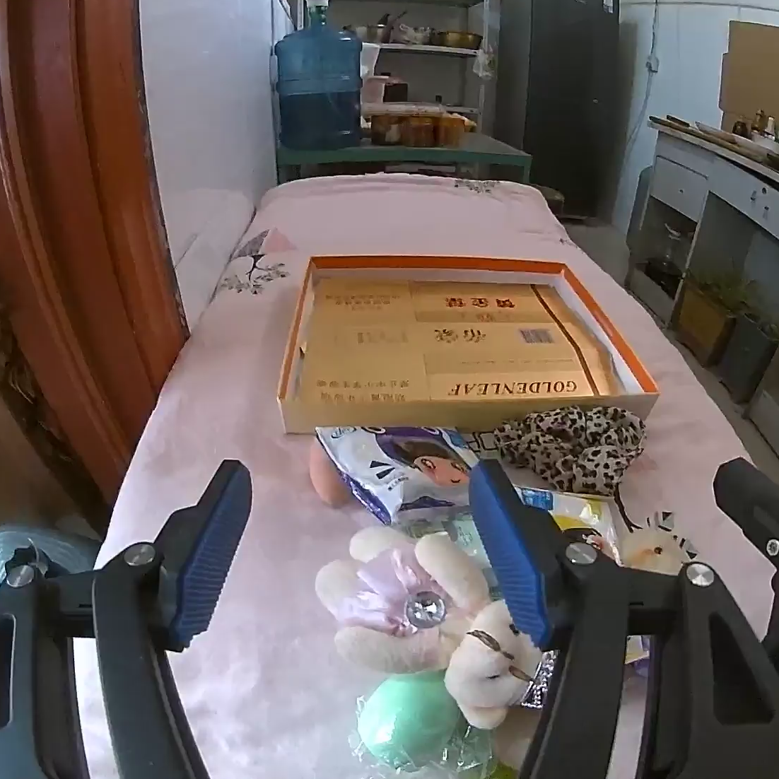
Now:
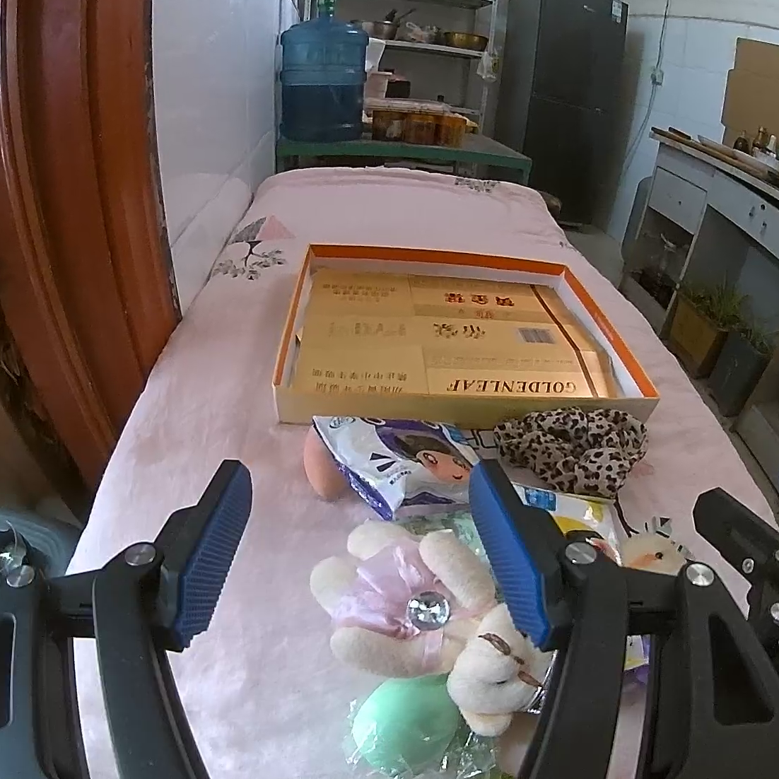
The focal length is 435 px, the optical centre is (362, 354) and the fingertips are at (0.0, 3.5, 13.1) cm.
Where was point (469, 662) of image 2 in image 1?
[463, 658]
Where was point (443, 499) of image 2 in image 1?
[443, 502]
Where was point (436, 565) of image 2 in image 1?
[430, 566]
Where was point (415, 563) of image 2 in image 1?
[411, 565]
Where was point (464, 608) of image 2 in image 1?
[459, 607]
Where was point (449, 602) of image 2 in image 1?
[445, 601]
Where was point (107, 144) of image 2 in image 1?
[105, 170]
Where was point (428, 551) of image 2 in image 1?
[423, 553]
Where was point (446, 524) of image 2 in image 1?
[445, 526]
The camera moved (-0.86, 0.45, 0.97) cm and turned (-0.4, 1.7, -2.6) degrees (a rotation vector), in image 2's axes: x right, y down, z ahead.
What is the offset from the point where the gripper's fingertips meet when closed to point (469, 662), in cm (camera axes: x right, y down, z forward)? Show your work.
Match in image 1: (463, 658)
Lens distortion: too large to triangulate
Estimated depth ≈ 11.5 cm
Right of the camera ≈ 3.6 cm
Down from the camera ≈ 10.3 cm
From the fingertips = (right, down, depth) − fingertips = (3.6, 10.3, 11.5) − (0.0, 3.5, 13.1) = (3.6, 6.8, -1.6) cm
Between the fingers? no
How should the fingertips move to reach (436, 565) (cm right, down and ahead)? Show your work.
Match in image 1: (430, 566)
Lens distortion: large, but it has little effect on this depth
Without the rotation = (430, 566) rotated by (0.4, -1.7, 2.6) degrees = (407, 564)
Disparity in x = 407 − 436 = -29 px
Pixels from centre = 407 − 362 = 45 px
Depth = (focal length × move right − pixels from centre × move ahead) / disparity = (435 × (-0.86) − 45 × 0.97) / (-29) = (-374.1 − 43.65) / (-29) = -417.75 / (-29) = 14.4 cm
Right of the camera ≈ 2.7 cm
Down from the camera ≈ 7.7 cm
From the fingertips = (right, down, depth) − fingertips = (2.7, 7.7, 14.4) − (0.0, 3.5, 13.1) = (2.7, 4.2, 1.3) cm
Between the fingers? no
